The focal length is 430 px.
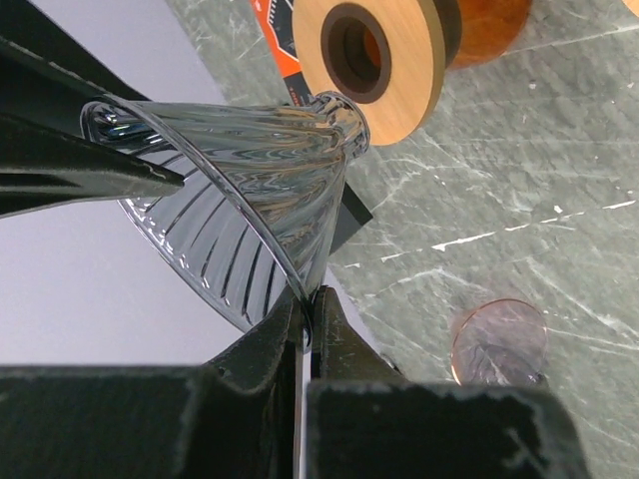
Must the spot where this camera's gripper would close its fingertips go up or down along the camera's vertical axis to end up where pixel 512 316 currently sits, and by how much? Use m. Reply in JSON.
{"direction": "down", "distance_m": 0.070}

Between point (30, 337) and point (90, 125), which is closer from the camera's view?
point (90, 125)

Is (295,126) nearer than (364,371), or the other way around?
(364,371)

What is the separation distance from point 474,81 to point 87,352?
0.595 metres

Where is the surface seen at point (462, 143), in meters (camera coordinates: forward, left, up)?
(0.417, -0.140, 0.094)

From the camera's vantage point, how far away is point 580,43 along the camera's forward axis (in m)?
0.297

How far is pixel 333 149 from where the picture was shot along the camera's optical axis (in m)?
0.172

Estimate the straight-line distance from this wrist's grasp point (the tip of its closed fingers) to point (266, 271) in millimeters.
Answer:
43

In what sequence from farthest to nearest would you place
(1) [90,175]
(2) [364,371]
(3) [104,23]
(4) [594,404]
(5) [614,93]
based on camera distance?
(3) [104,23]
(4) [594,404]
(5) [614,93]
(1) [90,175]
(2) [364,371]

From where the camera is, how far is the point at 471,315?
0.541m

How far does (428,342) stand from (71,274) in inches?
20.83

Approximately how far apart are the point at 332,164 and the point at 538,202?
293 millimetres

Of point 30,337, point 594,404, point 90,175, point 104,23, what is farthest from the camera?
point 104,23

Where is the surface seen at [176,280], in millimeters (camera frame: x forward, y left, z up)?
(669, 220, -64)

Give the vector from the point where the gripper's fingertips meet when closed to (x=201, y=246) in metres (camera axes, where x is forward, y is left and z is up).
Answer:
(0.041, 0.050, 0.015)

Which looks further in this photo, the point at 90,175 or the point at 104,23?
the point at 104,23

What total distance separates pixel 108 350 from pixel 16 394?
2.172 ft

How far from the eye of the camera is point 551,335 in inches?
18.05

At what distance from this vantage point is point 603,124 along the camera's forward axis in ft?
1.026

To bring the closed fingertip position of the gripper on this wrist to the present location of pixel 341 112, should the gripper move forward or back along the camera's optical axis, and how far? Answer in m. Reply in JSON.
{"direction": "forward", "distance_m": 0.034}

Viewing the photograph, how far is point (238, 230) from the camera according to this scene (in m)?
0.186

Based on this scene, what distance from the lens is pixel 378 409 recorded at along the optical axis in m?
0.032

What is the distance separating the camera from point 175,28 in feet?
2.381

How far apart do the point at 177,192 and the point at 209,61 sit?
609mm

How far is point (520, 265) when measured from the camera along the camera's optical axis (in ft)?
1.447

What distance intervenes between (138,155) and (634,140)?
1.077 ft

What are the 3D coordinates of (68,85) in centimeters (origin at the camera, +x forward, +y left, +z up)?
(14.7, 8.4, 5.2)
